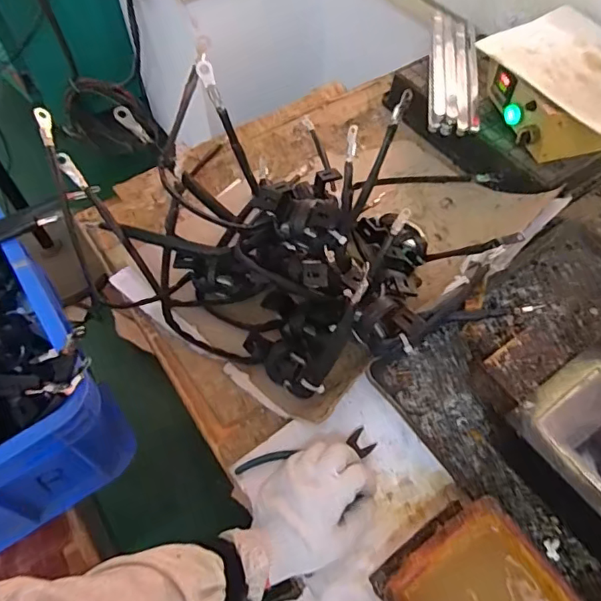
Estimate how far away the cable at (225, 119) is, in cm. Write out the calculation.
Endpoints: (199, 57), (254, 195)
True size ≈ 18.1 cm
Apparent size = sqrt((254 - 199)^2 + (195 - 57)^2) = 149 px
Focal length ≈ 520 px
Distance from the camera = focal length * true size / apparent size = 520 * 18.1 / 149 = 63.2 cm
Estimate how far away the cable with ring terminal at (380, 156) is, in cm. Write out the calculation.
Endpoints: (412, 91), (350, 219)
True size ≈ 15.6 cm
Apparent size = sqrt((412 - 350)^2 + (219 - 91)^2) = 142 px
Distance from the camera = focal length * true size / apparent size = 520 * 15.6 / 142 = 57.1 cm
